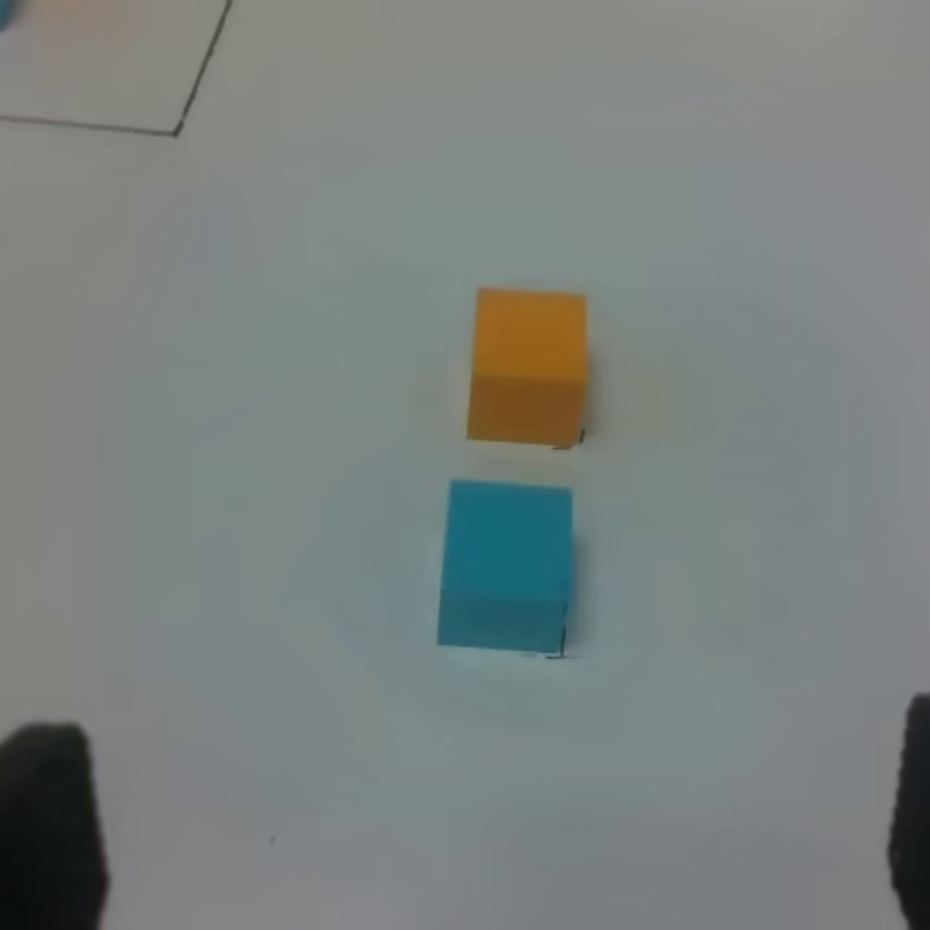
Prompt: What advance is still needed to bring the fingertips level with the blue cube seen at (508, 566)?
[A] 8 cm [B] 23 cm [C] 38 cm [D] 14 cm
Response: B

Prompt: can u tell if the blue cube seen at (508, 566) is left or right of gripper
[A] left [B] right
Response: B

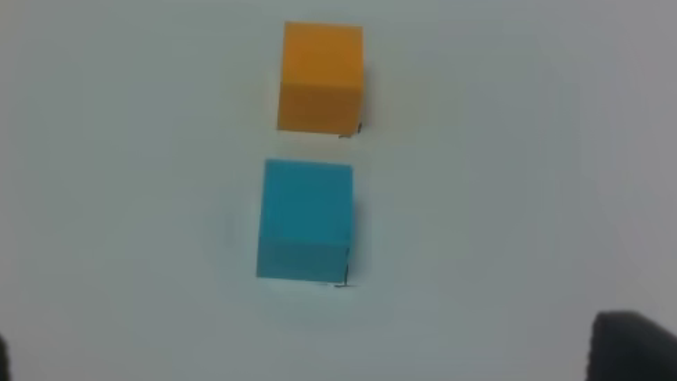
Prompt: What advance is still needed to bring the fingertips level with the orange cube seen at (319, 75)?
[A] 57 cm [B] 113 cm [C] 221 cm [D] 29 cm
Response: D

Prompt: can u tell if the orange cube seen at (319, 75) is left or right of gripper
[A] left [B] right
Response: B

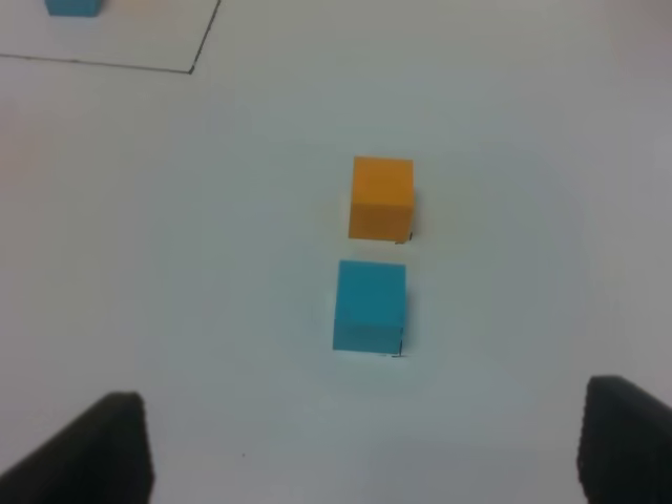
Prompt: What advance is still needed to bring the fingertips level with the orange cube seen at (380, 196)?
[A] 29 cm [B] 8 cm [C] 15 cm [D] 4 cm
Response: A

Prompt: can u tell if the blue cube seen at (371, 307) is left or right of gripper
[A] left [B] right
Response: B

